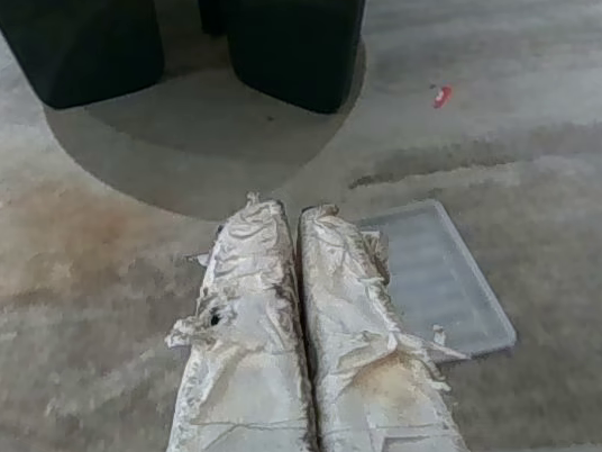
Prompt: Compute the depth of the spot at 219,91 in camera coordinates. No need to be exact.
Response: 1.35 meters.

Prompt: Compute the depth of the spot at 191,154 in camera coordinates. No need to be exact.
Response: 1.22 meters.

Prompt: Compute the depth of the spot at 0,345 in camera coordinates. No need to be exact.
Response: 0.93 meters.

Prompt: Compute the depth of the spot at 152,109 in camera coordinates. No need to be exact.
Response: 1.32 meters.

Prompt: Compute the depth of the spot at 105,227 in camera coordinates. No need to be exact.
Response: 1.09 meters.

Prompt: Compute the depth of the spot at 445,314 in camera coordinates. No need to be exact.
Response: 0.94 meters.

